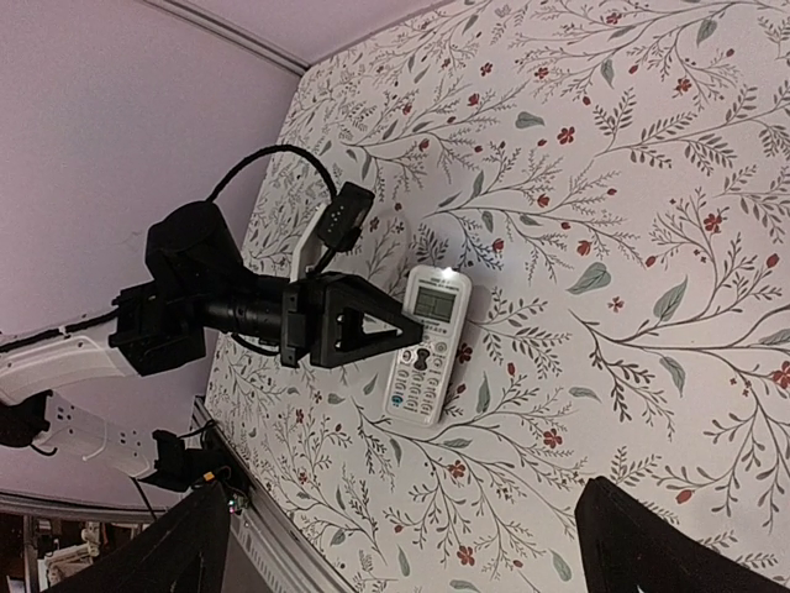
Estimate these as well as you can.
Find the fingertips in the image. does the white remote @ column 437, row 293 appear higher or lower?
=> higher
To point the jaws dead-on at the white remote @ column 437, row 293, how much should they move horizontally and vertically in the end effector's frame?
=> 0.031 meters to the right, 0.048 meters down
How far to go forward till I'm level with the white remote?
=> 0.233 meters
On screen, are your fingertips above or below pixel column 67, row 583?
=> above
